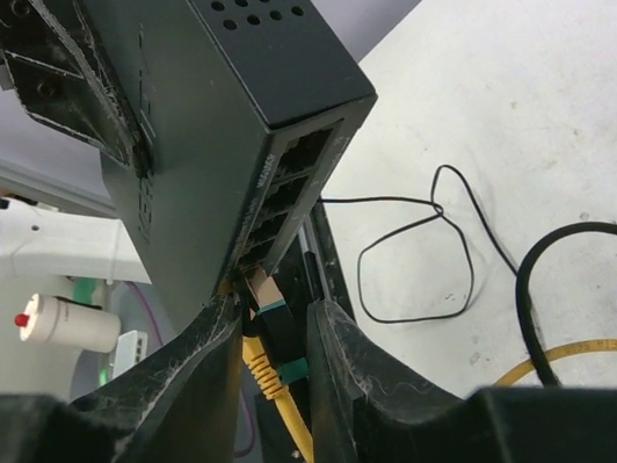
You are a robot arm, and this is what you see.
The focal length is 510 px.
Q1. Compute the depth of point x=609, y=310 in camera coordinates. (in centimeters) Reply in plain English.
A1. Close to 37.3 cm.

Q2. Distance between point x=322, y=166 and point x=256, y=179 please
(in centimeters) Reply in plain English.
A2. approx 1.7 cm

Q3. What is the depth value of point x=498, y=212 in centimeters? Reply in plain English.
A3. Roughly 46.4 cm.

